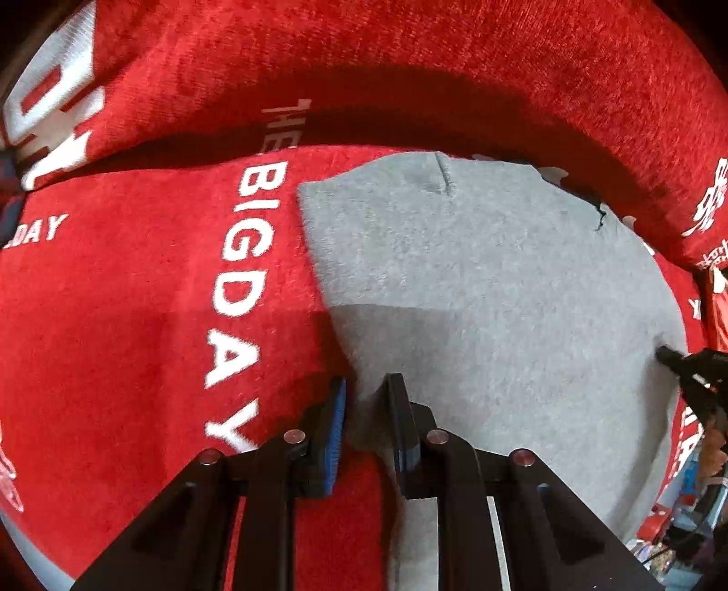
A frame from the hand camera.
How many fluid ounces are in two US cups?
Two US cups hold 16 US fluid ounces.

In this picture, how far from the camera is the spot at column 563, row 275? Tell me briefly.
The spot at column 563, row 275 sits about 17.4 cm away.

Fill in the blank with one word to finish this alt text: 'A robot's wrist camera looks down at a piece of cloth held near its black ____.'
Gripper

Tell me: the small grey garment @ column 492, row 291 or the spot at column 373, row 351, which is nearer the camera? Tell me briefly.
Going with the spot at column 373, row 351.

Tell me the distance from the camera to the spot at column 491, row 138. Tell me briefly.
I'd estimate 19.0 cm.

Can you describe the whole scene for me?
A grey garment lies on red fabric printed with white lettering, seen from above. Black gripper jaws reach in from the bottom edge, close to the garment's left side. Another dark gripper is at the garment's right edge.

Find the distance between the spot at column 412, row 114 and the camera. Tell me briefly.
Maybe 17.2 cm.

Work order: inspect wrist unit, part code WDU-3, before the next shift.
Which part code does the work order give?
WDU-3

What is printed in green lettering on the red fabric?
The lettering on the red fabric is white, not green.

